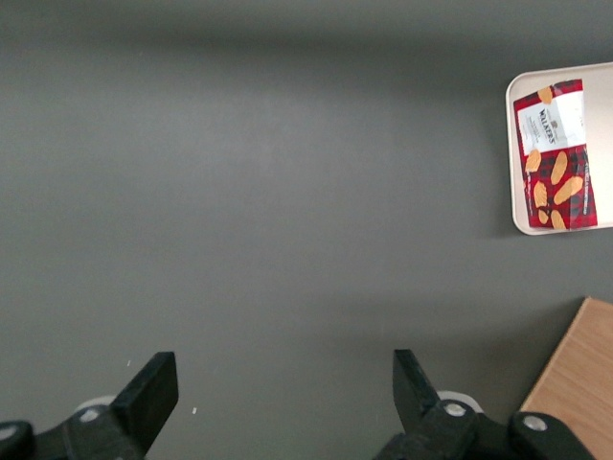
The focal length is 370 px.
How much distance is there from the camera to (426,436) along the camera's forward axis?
0.293 ft

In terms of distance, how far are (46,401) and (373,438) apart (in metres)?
0.618

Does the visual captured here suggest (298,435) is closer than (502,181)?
No

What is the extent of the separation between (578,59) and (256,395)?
795 millimetres

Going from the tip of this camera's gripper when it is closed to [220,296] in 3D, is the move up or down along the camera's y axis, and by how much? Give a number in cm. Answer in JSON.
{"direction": "down", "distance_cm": 5.8}

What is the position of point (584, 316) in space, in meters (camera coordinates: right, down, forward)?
(0.464, 0.138, 0.623)

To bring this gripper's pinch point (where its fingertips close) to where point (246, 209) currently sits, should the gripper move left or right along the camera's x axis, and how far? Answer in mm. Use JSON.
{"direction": "left", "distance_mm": 97}

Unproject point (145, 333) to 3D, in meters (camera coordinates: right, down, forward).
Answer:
(-0.301, 0.181, 0.677)

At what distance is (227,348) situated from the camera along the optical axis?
67.4 cm

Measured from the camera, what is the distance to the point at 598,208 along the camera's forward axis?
0.624 meters

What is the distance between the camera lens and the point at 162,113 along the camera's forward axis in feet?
2.086

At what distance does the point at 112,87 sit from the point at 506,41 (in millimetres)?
665

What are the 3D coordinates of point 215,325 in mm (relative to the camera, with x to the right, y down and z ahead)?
(-171, 163, 671)

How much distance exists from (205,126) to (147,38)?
0.175m

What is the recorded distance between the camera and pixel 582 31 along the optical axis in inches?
23.56

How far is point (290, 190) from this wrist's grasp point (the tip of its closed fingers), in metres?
0.495

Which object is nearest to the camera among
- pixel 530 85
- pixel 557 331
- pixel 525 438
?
pixel 525 438

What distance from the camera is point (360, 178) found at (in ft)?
2.082

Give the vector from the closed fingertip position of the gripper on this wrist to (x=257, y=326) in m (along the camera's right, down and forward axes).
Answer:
(-0.082, 0.112, 0.504)

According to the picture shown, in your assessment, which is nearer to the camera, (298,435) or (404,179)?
(404,179)

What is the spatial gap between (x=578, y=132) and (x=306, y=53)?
0.425 meters

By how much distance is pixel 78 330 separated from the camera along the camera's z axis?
681mm

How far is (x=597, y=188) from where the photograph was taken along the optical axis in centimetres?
62.1

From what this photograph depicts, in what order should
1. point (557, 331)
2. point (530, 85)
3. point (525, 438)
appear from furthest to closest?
point (557, 331) > point (530, 85) > point (525, 438)

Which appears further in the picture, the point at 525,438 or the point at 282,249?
the point at 282,249

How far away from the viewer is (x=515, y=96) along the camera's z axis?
0.611m

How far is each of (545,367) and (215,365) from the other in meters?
0.590
